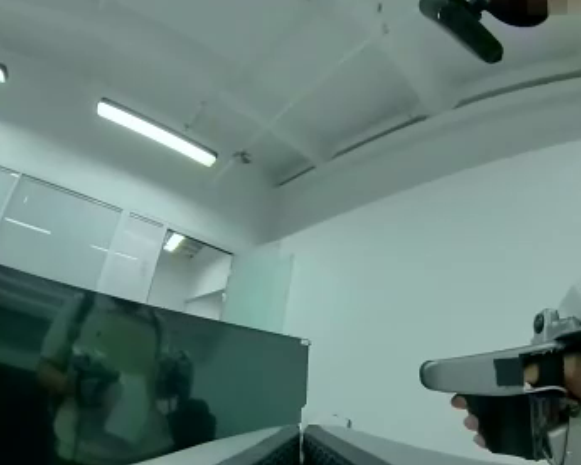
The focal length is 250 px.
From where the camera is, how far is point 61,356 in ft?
0.736

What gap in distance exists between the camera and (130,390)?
0.261 meters

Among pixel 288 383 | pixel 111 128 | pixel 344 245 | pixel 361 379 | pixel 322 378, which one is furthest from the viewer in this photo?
pixel 111 128

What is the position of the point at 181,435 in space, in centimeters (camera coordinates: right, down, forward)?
(-16.4, 28.3, 27.1)

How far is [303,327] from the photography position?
208.7 centimetres

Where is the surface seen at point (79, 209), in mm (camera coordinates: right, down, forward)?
(-2118, -346, 2221)

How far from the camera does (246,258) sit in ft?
10.049

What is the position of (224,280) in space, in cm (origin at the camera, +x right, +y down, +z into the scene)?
(-86.4, 60.6, 322.6)

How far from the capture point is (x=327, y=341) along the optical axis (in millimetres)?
1830

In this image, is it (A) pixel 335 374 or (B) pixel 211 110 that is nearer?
(A) pixel 335 374

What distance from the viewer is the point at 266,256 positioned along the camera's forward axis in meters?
2.883

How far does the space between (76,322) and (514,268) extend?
69.01 inches

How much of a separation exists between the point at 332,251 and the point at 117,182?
239.1 cm

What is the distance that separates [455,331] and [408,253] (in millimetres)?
649

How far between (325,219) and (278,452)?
2.690 m

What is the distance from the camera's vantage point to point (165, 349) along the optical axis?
31.8 cm

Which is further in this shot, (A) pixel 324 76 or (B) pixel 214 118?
(B) pixel 214 118

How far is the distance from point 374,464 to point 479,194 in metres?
1.948

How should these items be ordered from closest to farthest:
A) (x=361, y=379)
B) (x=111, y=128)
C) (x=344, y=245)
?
1. (x=361, y=379)
2. (x=344, y=245)
3. (x=111, y=128)

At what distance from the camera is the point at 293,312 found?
2285 mm

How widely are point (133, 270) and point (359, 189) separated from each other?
2.467 m

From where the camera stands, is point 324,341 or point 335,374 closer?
point 335,374

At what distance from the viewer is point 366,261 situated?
1.957 m
